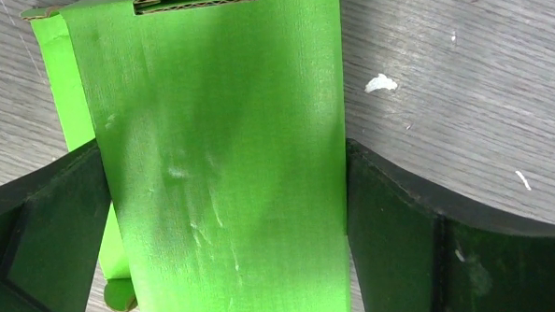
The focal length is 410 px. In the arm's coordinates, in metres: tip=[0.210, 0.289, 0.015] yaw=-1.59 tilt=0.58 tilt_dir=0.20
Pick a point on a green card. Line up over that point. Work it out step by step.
Green card: at (208, 59)
Spot straight below the gripper: (224, 146)
Offset right in the image ≈ -0.001 m
Offset up in the image ≈ 0.038 m
Image right, in the arm's axes = (cos(yaw), sin(yaw)) = (cos(-1.59), sin(-1.59)) = (-0.019, -1.000)
Image up, in the arm's axes = (-sin(yaw), cos(yaw)) = (1.000, -0.019)
Move = offset right × image right + offset up × image up = -0.001 × (-0.019, -1.000) + 0.038 × (1.000, -0.019) = (0.038, 0.000) m
New position = tip + move = (0.210, 0.289) + (0.038, 0.000) = (0.248, 0.289) m
Distance to move = √(0.038² + 0.000²) = 0.038 m
Already lined up (within 0.02 m)? 0.038 ≥ 0.02, so no
